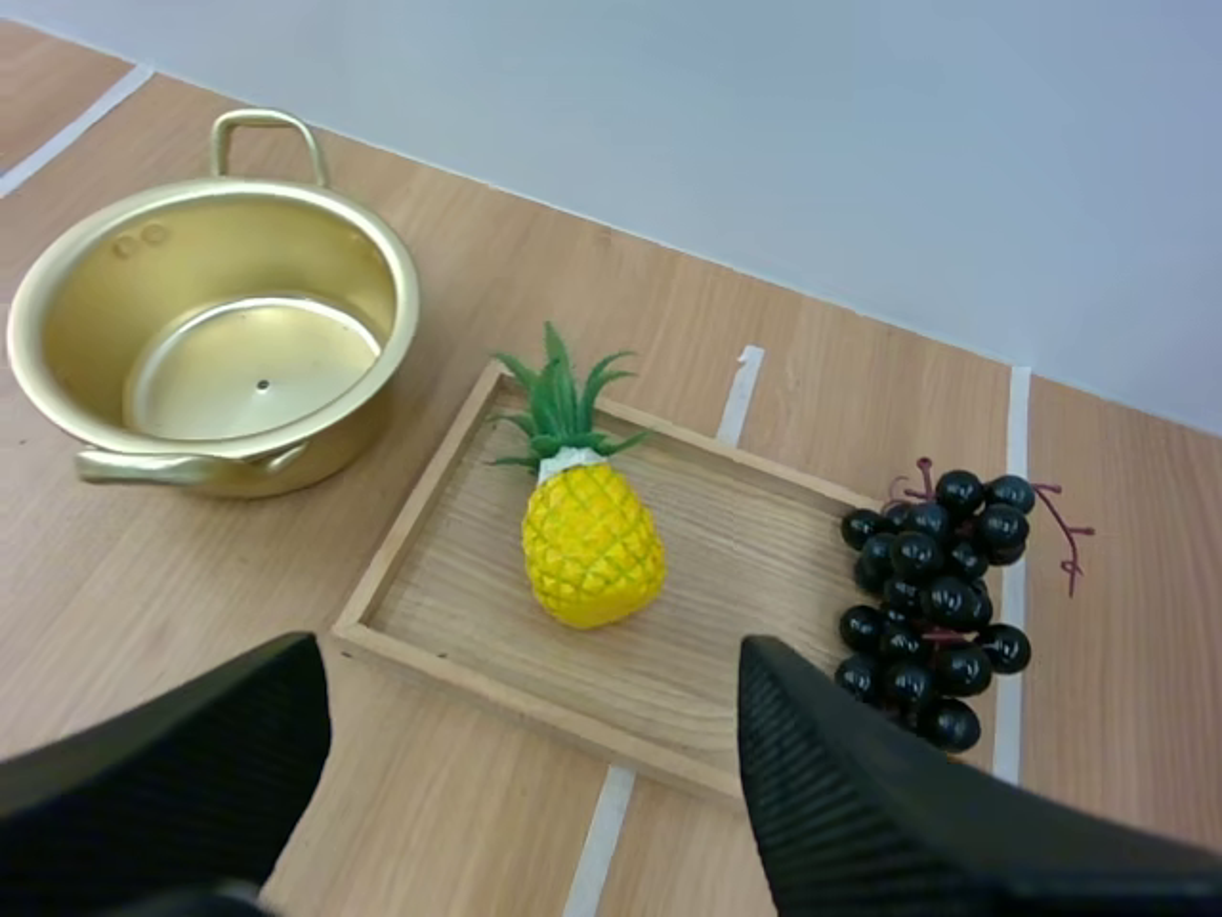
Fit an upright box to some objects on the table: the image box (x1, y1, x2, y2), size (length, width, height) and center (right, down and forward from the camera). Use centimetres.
1. gold metal pot: [8, 109, 418, 497]; [16.2, 16.1, 9.2]; [-17.2, -5.6, 34.6] cm

